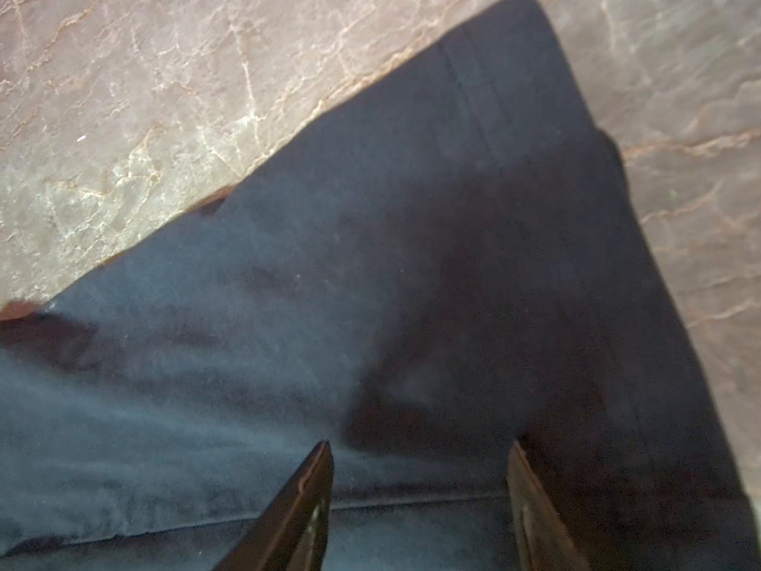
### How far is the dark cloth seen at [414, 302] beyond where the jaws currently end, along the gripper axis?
3.1 centimetres

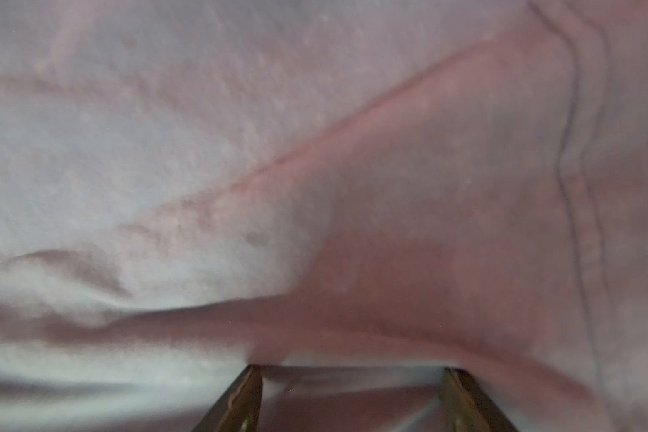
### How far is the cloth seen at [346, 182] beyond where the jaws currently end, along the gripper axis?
2.3 centimetres

